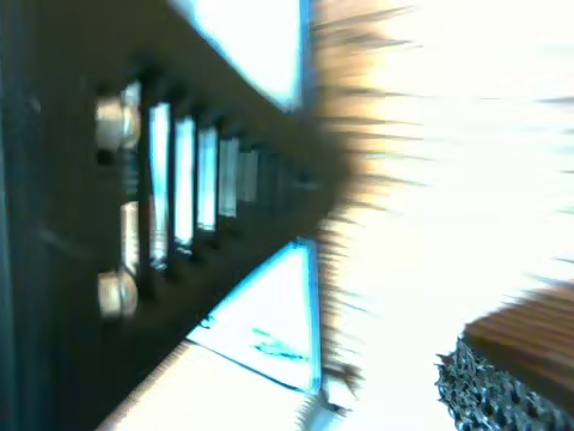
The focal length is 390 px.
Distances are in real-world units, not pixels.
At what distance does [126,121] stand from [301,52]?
7.3 centimetres

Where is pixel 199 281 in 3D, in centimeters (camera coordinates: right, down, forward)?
(-1.6, 1.2, 6.9)

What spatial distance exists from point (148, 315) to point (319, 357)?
3.27 inches

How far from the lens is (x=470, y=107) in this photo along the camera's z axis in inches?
3.54

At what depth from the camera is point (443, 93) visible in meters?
0.093

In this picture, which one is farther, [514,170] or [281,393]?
[281,393]

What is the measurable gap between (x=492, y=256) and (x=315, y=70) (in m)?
0.068

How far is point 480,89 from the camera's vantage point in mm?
88

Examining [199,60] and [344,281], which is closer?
[199,60]

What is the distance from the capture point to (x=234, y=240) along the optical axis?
77mm

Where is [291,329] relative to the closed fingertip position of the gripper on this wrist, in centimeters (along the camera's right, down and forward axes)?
(0.7, 0.5, 4.1)

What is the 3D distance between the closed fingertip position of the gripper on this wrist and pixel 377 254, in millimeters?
42

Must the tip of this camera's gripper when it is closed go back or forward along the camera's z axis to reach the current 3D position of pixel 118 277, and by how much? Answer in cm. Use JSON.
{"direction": "back", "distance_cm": 3.9}

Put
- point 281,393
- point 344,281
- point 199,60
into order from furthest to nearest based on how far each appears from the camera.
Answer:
point 281,393 > point 344,281 > point 199,60

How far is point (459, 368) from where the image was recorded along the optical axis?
0.094 m

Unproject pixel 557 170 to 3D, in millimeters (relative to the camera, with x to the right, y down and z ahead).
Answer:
(56, -9, 82)

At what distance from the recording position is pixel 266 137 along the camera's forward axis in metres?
0.079

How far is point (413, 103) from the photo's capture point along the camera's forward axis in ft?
0.319

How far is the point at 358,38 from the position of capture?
0.102 m

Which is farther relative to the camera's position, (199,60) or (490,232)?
(490,232)

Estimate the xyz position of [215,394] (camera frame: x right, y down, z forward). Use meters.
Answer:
(-0.032, 0.079, 0.170)

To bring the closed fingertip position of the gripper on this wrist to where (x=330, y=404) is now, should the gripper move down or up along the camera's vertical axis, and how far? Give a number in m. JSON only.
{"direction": "down", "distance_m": 0.029}

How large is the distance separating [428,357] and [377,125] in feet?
0.210

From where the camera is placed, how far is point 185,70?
61 mm

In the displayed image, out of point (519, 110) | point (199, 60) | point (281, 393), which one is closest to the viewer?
point (199, 60)

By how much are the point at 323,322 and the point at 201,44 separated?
93 mm

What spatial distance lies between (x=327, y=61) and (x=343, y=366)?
9.3 cm
